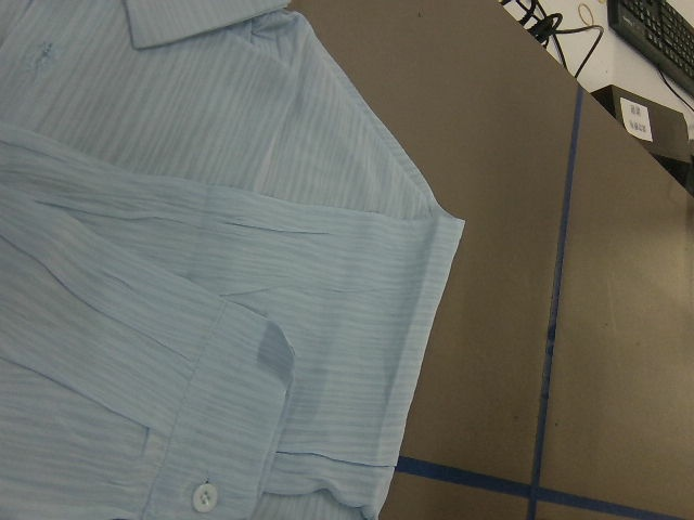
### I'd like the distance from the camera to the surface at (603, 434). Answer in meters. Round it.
Approx. 0.47 m

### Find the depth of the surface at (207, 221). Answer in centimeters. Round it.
Approx. 27 cm

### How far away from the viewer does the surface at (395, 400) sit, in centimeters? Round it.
Approx. 31 cm

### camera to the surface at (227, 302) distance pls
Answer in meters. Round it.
Approx. 0.27 m

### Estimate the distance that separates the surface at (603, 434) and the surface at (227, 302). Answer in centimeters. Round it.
Approx. 39 cm

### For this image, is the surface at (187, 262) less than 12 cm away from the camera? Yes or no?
No

